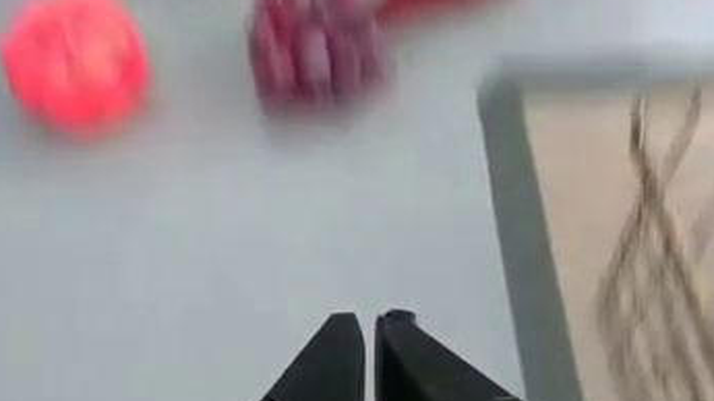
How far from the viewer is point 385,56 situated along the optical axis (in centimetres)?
38.1

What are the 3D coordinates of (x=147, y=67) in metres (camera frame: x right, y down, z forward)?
(-0.121, -0.077, 0.385)

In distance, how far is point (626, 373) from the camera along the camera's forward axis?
309 mm

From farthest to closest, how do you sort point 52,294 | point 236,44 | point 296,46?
point 236,44
point 296,46
point 52,294

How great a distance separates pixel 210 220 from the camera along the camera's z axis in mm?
350

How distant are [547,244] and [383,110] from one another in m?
0.118

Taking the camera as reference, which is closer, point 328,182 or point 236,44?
point 328,182

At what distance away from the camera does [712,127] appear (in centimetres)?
38.7

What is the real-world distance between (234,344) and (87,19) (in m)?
0.188

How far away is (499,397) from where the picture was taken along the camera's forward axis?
0.248ft

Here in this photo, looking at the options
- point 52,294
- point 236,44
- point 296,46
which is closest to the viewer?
point 52,294

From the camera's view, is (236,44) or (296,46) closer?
(296,46)

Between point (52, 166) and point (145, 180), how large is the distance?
0.181 ft

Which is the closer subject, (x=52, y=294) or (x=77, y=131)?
(x=52, y=294)

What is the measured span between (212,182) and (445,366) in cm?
29.4

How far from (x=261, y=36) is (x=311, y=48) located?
28 mm

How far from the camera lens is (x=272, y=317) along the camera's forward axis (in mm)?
322

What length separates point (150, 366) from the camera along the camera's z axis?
307 mm

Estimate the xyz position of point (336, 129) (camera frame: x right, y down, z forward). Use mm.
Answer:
(-12, -40, 383)

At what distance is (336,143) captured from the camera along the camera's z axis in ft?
1.238

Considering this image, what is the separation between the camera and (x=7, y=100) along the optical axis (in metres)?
0.393

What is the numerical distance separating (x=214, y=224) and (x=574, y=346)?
0.613ft

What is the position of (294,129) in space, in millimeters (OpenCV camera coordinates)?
(-36, -40, 382)
